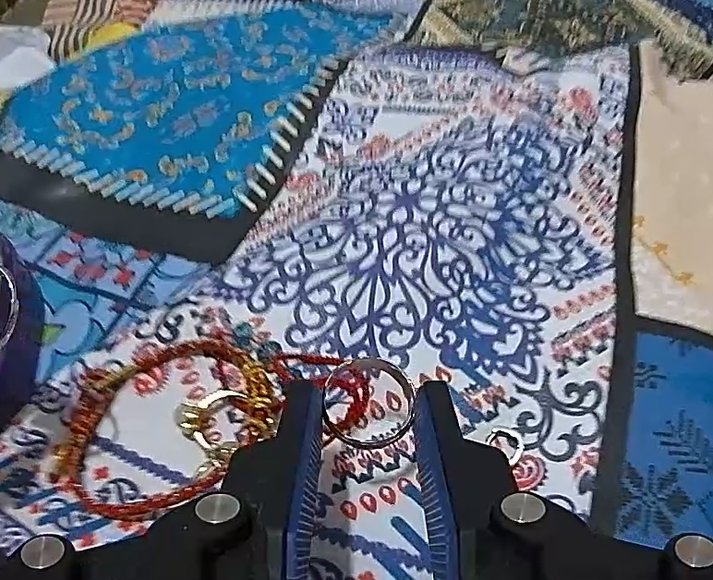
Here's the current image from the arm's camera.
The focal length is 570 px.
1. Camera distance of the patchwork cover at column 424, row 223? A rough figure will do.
I'd estimate 18 centimetres.
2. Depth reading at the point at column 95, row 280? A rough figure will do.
Maybe 24 centimetres.
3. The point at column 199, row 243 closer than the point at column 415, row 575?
no
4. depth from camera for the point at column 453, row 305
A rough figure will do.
That's 17 centimetres.
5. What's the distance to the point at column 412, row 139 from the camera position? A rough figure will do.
I'd say 25 centimetres.
